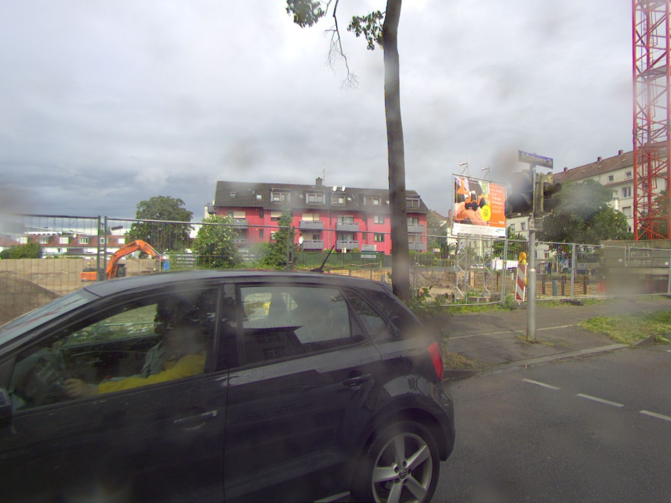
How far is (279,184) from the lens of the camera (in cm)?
6689

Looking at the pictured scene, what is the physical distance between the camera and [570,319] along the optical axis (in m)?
9.45

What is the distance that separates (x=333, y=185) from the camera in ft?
228

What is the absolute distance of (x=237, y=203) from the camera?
61.3 m

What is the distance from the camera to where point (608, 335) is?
328 inches

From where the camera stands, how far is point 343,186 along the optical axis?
70.5m

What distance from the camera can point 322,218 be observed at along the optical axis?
6399 centimetres

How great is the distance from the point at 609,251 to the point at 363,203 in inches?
1684

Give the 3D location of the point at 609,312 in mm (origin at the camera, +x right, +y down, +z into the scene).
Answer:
(6955, 1486, 10373)

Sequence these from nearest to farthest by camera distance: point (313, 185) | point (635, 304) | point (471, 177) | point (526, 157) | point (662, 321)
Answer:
1. point (526, 157)
2. point (662, 321)
3. point (635, 304)
4. point (471, 177)
5. point (313, 185)

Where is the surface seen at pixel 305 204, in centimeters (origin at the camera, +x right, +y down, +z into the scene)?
(-459, -684, 6242)

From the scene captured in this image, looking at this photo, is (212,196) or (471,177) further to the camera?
(212,196)

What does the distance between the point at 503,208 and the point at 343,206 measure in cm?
5684

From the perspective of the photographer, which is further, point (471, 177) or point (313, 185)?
point (313, 185)

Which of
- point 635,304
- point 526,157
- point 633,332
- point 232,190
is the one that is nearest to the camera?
point 526,157

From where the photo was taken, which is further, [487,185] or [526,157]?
[487,185]

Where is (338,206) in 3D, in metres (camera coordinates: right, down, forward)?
(0.40, -6.90, 64.81)

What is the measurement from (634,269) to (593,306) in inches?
659

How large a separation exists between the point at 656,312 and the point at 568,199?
36922mm

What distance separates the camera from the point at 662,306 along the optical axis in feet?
39.4

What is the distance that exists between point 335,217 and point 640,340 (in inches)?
2283

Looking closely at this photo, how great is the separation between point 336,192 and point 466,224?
5153 cm

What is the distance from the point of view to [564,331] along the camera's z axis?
842 cm
